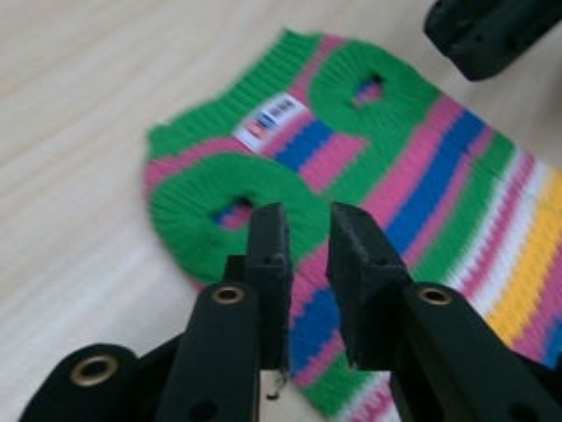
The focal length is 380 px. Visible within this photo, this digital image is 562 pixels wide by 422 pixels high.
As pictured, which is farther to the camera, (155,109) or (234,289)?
(155,109)

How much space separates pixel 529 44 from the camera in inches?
5.82

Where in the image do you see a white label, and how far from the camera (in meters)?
(274, 120), 0.185 meters

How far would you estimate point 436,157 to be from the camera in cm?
18.7

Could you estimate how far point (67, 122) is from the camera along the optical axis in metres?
0.18

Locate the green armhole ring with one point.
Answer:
(201, 203)

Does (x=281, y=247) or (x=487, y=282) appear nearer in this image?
(x=281, y=247)

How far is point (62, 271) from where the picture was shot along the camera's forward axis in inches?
5.76

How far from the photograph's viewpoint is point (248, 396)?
50 millimetres

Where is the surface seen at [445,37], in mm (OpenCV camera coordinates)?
(71, -75, 165)

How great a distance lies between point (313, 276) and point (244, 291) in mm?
80

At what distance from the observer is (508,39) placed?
0.485 ft

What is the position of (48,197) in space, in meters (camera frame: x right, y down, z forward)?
(-0.099, -0.006, 0.159)

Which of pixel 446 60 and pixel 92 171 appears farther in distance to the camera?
pixel 446 60

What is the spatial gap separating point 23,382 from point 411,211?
16.4 centimetres

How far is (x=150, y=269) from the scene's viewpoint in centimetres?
15.1

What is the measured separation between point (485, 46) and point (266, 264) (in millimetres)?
132

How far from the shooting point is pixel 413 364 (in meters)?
0.07

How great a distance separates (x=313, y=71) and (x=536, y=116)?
0.428 feet
